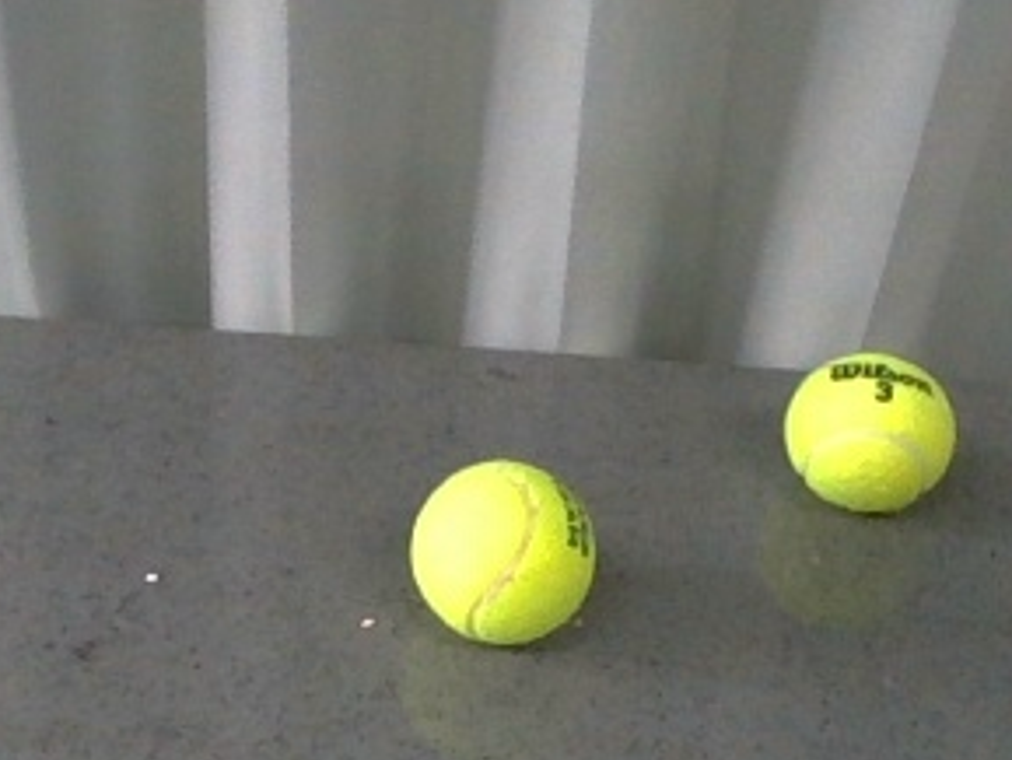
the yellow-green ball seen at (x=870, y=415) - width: 6.8 cm.
